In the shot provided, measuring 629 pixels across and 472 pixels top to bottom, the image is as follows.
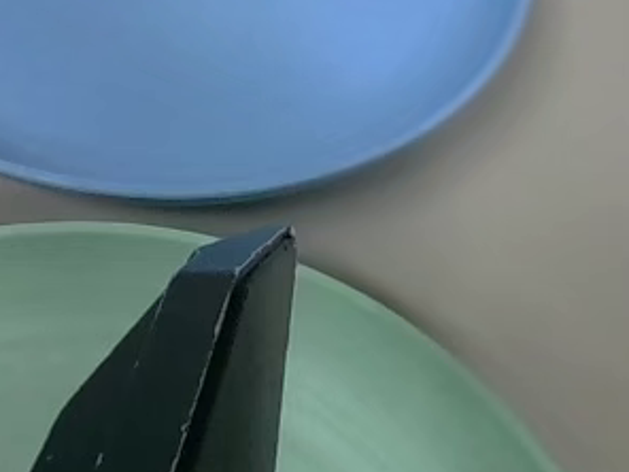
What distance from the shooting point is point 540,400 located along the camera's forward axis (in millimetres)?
165

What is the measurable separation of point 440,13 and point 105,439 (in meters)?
0.169

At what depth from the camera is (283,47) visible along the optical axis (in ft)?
0.671

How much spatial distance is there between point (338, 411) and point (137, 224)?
0.184 ft

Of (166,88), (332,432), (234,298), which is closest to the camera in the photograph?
(234,298)

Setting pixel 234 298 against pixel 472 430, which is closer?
pixel 234 298

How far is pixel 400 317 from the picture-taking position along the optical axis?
0.536ft

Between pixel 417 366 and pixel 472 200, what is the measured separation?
0.146 ft

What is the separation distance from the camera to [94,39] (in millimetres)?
197

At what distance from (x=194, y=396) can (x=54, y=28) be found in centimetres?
15.1

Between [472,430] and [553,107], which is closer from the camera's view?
[472,430]

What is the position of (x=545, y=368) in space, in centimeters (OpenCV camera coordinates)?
(4.7, 2.7, 16.8)

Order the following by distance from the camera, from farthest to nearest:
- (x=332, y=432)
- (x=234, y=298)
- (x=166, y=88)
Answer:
(x=166, y=88), (x=332, y=432), (x=234, y=298)

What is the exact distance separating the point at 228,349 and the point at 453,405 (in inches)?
3.66

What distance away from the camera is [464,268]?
0.177 meters

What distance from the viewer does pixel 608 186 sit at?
0.194 meters

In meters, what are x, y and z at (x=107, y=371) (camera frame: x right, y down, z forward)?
(-0.018, 0.011, 0.074)

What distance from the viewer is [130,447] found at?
66mm

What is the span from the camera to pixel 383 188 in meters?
0.184

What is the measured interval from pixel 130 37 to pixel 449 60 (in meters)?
0.077

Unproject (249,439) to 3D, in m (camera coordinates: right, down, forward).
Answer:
(-0.006, 0.018, 0.079)

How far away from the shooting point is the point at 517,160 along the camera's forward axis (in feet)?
0.633
